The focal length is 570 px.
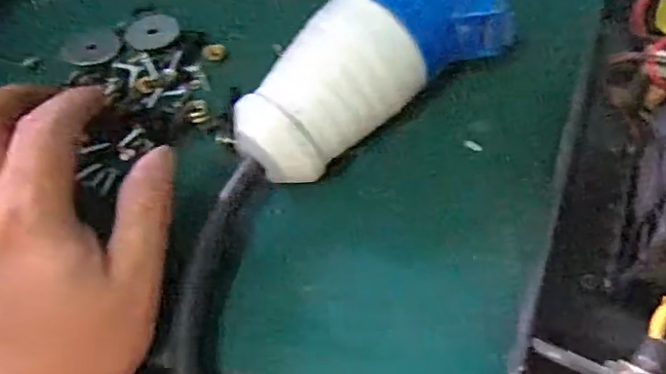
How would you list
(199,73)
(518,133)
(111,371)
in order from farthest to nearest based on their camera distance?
(199,73) → (518,133) → (111,371)

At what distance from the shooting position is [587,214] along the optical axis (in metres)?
0.26

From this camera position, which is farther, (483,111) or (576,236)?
(483,111)

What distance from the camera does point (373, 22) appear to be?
25.7 centimetres

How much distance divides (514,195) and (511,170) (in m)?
0.01

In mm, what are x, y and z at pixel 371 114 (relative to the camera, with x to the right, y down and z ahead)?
(18, -34, 266)

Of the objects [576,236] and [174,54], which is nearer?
[576,236]

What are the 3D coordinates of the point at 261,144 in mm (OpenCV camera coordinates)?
(-30, -18, 251)

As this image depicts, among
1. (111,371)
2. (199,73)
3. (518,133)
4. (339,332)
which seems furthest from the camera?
(199,73)

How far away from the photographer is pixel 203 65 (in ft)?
1.05

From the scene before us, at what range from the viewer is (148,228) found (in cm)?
23.4

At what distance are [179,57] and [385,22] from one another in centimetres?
12.5

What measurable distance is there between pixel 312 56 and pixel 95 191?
120 millimetres

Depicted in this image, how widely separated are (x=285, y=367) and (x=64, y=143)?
0.13 meters

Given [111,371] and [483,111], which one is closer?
[111,371]

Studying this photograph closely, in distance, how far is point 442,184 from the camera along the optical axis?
0.934ft

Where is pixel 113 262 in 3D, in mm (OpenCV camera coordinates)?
(-82, 29, 223)

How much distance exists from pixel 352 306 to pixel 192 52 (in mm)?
167

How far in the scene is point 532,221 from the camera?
26.8 cm

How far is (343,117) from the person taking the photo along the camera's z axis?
0.26 metres

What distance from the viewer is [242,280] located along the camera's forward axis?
254 millimetres

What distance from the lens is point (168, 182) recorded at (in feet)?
0.81

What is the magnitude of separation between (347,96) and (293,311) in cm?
9.8
